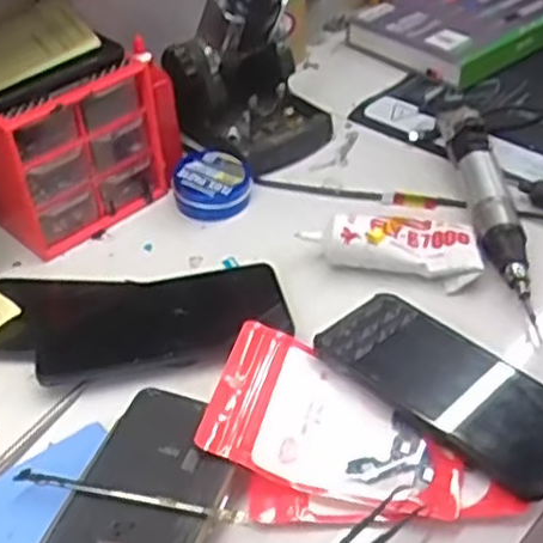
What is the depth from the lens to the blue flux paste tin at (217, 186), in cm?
65.5
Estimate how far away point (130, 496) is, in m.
0.42
